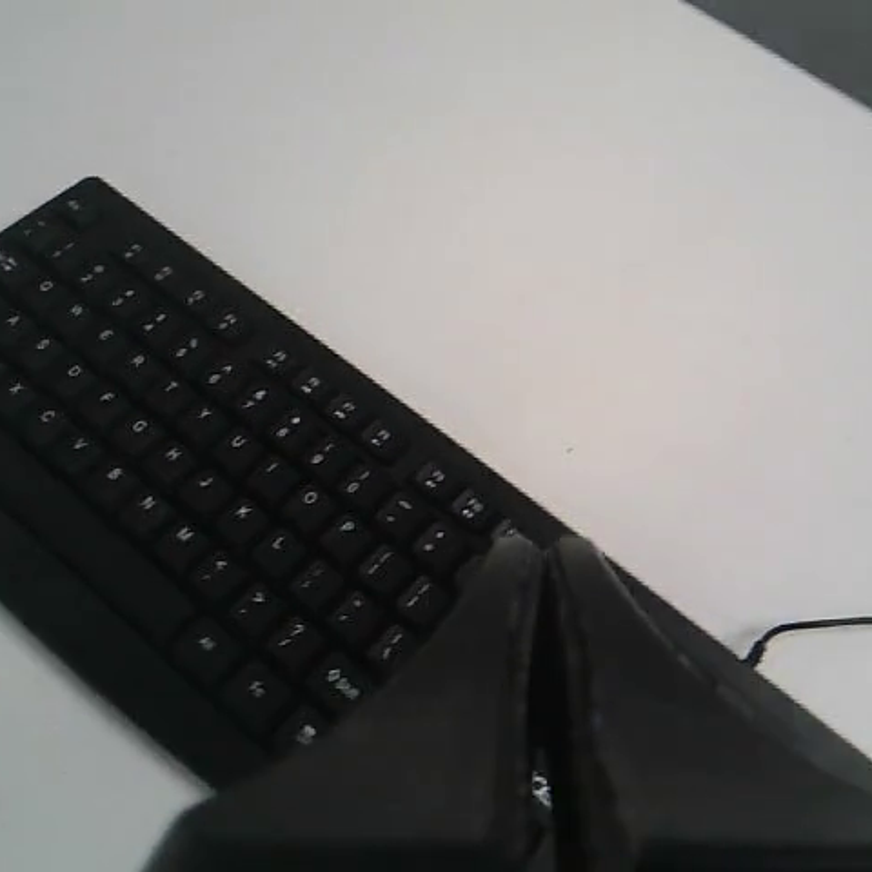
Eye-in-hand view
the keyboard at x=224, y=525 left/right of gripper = left
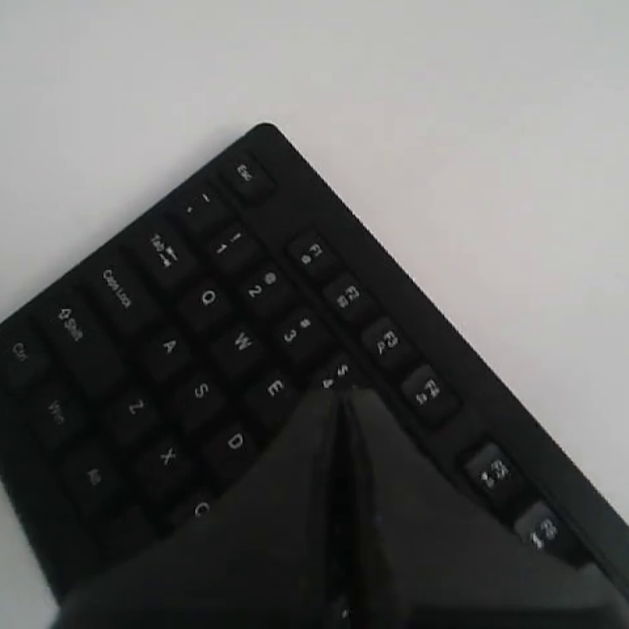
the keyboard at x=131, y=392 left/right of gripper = left
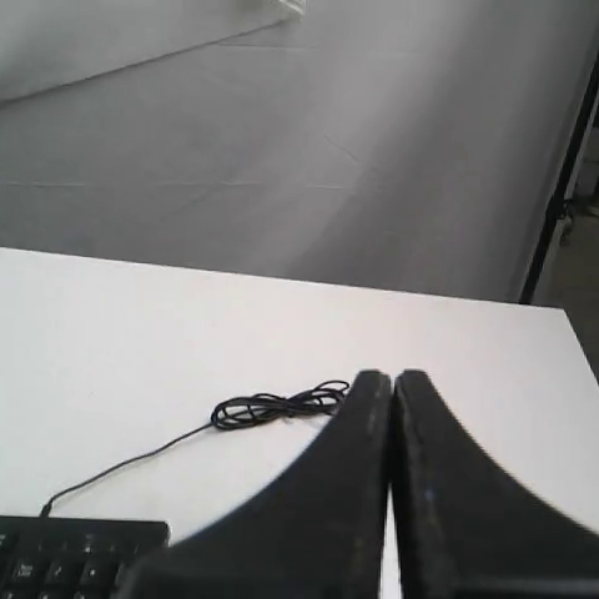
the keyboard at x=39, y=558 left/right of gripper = left
